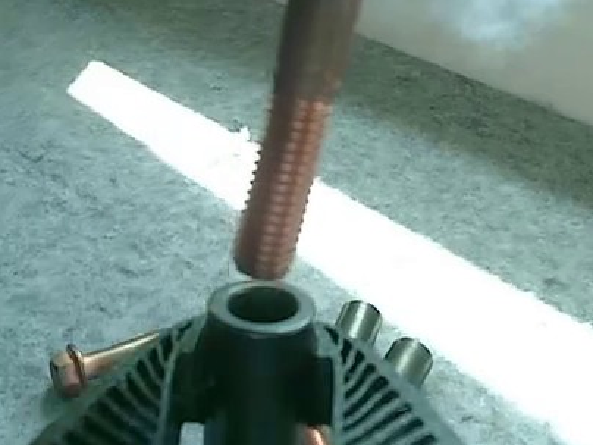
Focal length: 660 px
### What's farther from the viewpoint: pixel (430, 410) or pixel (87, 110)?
Pixel (87, 110)

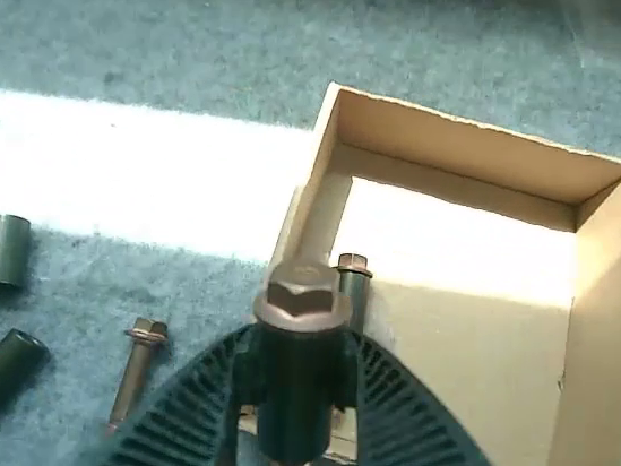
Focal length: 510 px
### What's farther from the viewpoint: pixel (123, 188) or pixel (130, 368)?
Pixel (123, 188)

